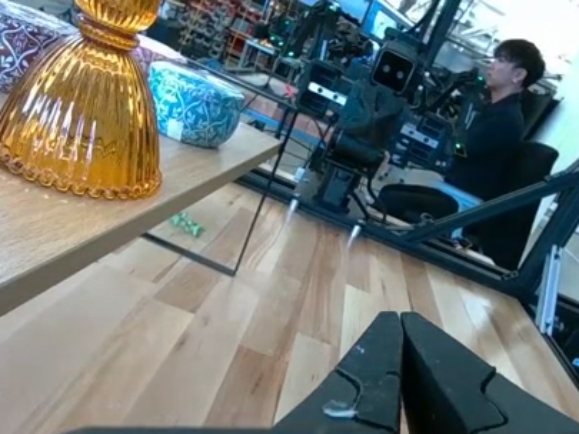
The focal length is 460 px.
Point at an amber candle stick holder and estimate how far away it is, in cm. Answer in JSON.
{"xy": [70, 137], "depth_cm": 18.5}
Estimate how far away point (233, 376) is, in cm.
35.2
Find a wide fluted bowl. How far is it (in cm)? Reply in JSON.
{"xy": [198, 100], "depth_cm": 29.5}
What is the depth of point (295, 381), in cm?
37.5
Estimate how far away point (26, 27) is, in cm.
24.5
